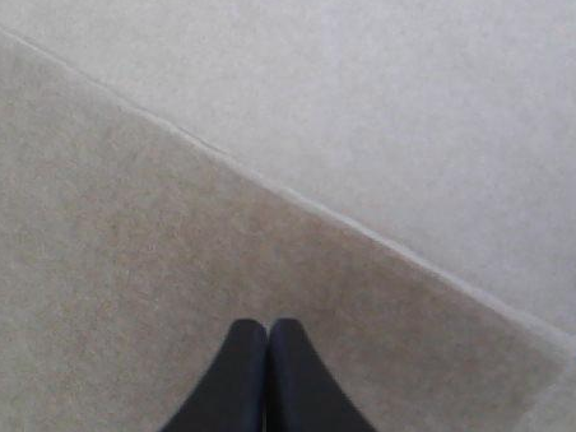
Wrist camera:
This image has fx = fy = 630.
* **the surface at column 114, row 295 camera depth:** 7.2 inches
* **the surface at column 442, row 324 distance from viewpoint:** 6.4 inches
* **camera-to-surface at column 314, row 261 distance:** 6.6 inches
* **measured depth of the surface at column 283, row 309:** 6.7 inches
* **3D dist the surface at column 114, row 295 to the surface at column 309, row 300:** 2.3 inches
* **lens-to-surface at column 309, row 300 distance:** 6.6 inches
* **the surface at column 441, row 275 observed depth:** 6.3 inches
